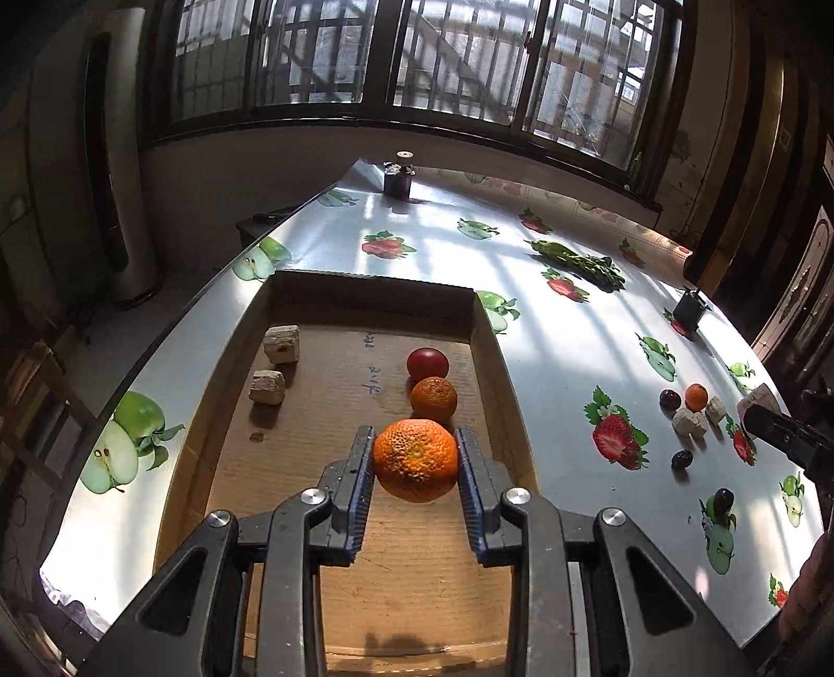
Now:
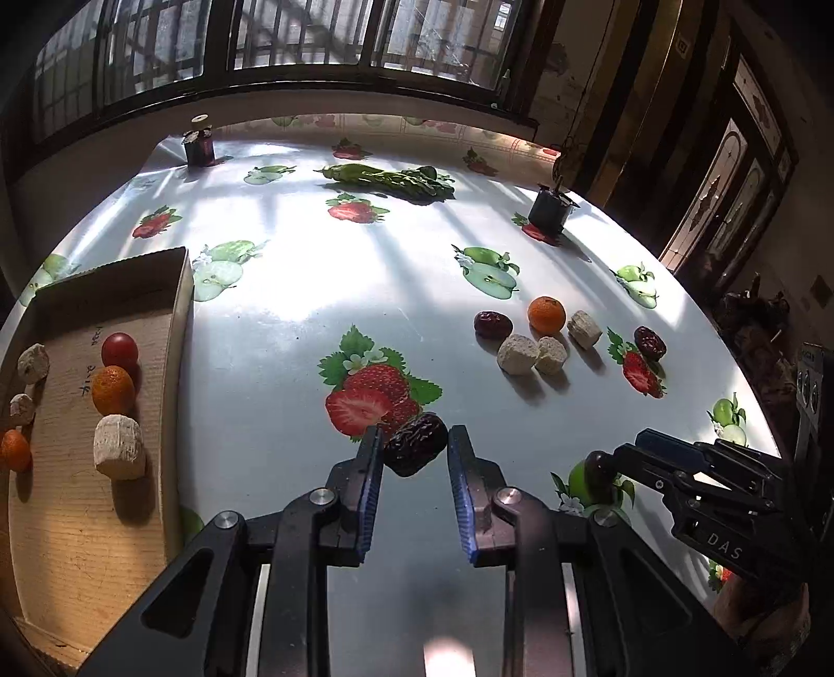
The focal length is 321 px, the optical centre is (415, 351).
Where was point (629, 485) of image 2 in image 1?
[733, 517]
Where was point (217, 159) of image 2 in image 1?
[415, 198]
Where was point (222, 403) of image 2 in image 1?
[526, 426]
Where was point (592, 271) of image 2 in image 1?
[715, 364]
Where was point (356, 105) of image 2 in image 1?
[508, 167]
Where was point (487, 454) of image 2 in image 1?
[671, 481]
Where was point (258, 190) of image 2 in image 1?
[477, 245]
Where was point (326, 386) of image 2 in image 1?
[590, 424]
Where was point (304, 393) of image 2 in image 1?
[574, 425]
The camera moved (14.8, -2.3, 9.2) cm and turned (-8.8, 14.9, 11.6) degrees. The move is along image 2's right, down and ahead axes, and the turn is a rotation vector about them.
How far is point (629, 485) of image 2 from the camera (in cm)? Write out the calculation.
Same point in image 1: (733, 517)
Lens distortion: too large to triangulate
Estimated depth: about 18.4 cm
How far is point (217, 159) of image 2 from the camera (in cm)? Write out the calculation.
Same point in image 1: (415, 198)
Lens distortion: too large to triangulate
Estimated depth: about 43.7 cm
